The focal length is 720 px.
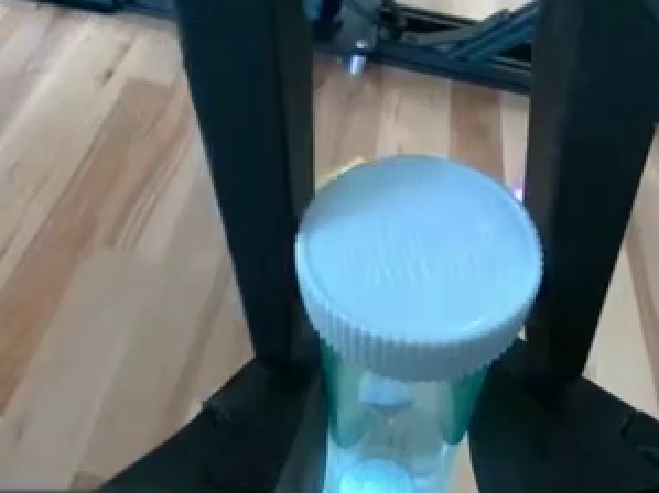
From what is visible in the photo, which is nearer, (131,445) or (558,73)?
(558,73)

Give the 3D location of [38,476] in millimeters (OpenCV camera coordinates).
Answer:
(-137, 109, 340)

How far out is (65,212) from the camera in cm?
45.0

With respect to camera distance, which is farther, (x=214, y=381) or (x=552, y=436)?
(x=214, y=381)

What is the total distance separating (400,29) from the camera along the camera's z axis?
609mm

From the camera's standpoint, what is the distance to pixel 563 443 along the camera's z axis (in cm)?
7.0

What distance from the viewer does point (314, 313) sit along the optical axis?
0.076 metres

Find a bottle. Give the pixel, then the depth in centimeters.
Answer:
[413,346], 7.1 centimeters

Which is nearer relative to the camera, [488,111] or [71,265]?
[71,265]

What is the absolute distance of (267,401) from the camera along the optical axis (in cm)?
7.7

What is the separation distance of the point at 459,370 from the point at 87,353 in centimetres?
34.6

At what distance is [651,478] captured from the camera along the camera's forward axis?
61 millimetres

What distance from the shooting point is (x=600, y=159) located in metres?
0.079

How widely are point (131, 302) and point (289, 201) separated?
350mm

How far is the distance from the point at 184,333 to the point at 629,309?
28.5cm

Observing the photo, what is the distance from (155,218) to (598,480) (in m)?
0.418

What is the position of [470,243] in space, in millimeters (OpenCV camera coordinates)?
(15, 0, 77)

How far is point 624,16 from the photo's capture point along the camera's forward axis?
74 mm
